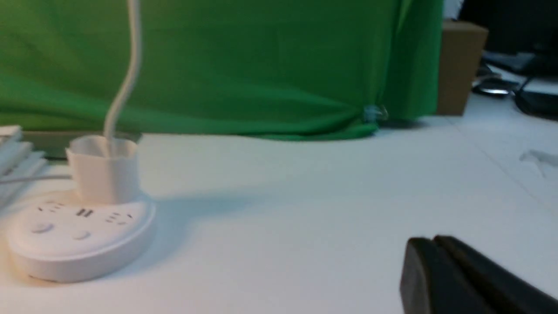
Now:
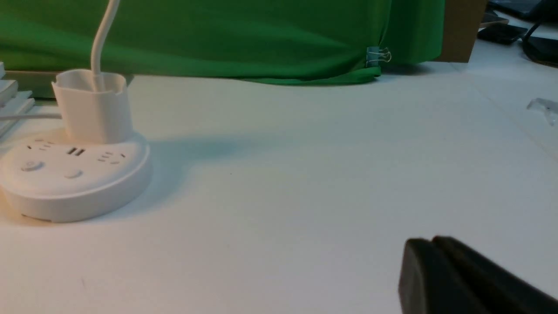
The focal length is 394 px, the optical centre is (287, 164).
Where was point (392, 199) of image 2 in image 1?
[392, 256]
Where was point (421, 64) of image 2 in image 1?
[416, 119]
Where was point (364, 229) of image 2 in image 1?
[364, 287]
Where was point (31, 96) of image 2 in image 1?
[43, 156]
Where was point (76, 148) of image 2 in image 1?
[84, 209]
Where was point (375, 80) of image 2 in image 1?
[373, 135]
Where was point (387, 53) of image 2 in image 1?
[384, 111]
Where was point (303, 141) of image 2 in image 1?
[303, 197]
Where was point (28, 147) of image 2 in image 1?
[39, 209]
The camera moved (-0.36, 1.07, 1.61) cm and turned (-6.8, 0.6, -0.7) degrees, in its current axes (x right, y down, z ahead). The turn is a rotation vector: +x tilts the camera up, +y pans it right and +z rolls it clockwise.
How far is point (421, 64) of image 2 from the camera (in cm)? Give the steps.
Match in image 1: (416, 119)
Lens distortion: small
Corrected for the turn = (416, 119) rotated by (6.8, -0.6, 0.7) degrees = (415, 73)
Disparity in y = 73 - 64 = 9 px, too small to triangulate
Depth by eye ~ 74.1 cm
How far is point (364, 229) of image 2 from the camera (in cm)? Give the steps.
Match in image 1: (364, 287)
Lens distortion: small
Corrected for the turn = (364, 287) rotated by (6.8, -0.6, 0.7) degrees = (356, 238)
Disparity in y = 238 - 229 = 9 px, too small to triangulate
Depth by eye ~ 35.3 cm
